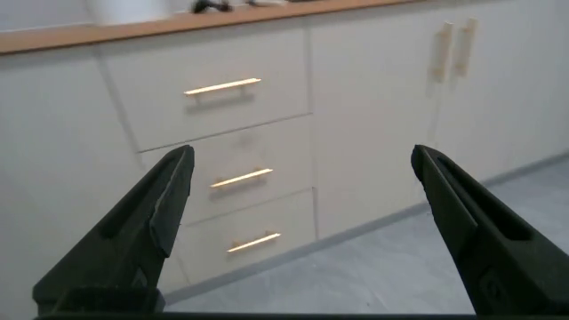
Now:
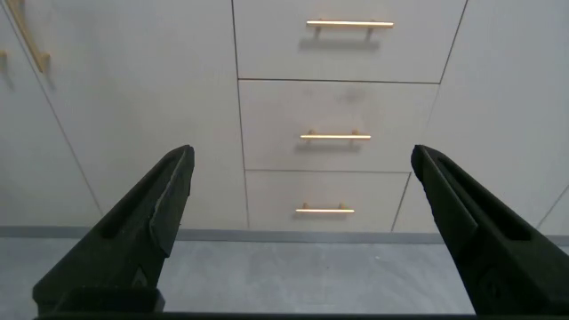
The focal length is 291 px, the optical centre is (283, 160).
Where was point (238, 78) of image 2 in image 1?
[138, 152]
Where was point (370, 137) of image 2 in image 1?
[271, 170]
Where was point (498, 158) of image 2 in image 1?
[374, 156]
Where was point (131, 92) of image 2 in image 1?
[23, 194]
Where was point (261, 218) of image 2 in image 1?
[198, 269]
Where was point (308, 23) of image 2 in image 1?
[186, 94]
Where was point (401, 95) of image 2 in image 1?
[284, 130]
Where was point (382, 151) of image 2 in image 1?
[285, 177]
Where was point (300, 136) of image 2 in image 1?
[211, 186]
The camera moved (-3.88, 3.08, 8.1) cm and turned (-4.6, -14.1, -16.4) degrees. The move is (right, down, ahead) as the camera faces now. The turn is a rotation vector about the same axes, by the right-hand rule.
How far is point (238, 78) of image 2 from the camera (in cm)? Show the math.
In image 1: (138, 152)
Lens distortion: small
With the camera's turn undone = (138, 152) rotated by (4.6, 14.1, 16.4) degrees = (228, 102)
Shift in y = 102 - 78 = 24 px
Pixels from centre = 102 - 160 = -58 px
Depth = (focal length * move down - pixels from centre * move ahead) / shift = (291 * 3.08 - (-58) * 8.1) / 24 = (896.28 - (-469.8)) / 24 = 1366.08 / 24 = 56.9 cm
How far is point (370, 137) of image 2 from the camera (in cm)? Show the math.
In image 1: (271, 170)
Lens distortion: small
With the camera's turn undone = (271, 170) rotated by (4.6, 14.1, 16.4) degrees = (343, 153)
Shift in x = 343 - 370 = -27 px
Pixels from centre = 343 - 283 = 60 px
Depth = (focal length * move right - pixels from centre * move ahead) / shift = (291 * (-3.88) - 60 * 8.1) / (-27) = (-1129.08 - 486) / (-27) = -1615.08 / (-27) = 59.8 cm
